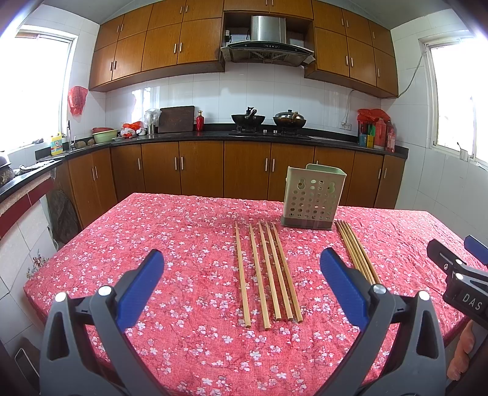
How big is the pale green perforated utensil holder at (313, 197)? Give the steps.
Physical span ≈ 15.4 cm
Edge pixels: (310, 229), (318, 163)
Span in pixels = sqrt((318 - 310)^2 + (229 - 163)^2) = 66 px
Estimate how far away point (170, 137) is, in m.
1.402
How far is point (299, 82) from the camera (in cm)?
167.3
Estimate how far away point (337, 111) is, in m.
1.769
